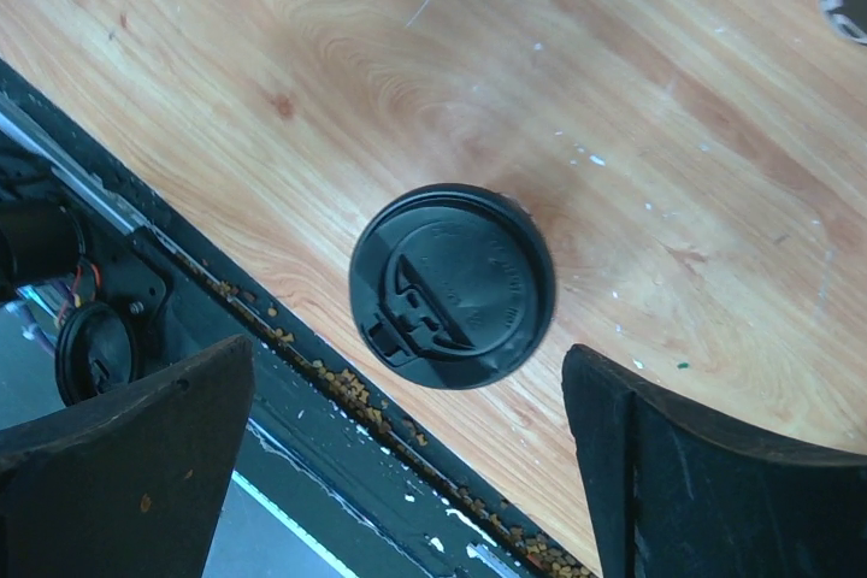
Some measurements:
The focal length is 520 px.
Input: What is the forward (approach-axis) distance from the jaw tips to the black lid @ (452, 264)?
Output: 5.8 cm
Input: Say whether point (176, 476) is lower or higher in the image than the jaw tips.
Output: lower
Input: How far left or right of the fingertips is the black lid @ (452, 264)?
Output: 1.6 cm to the right
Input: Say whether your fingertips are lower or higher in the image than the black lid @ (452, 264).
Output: lower
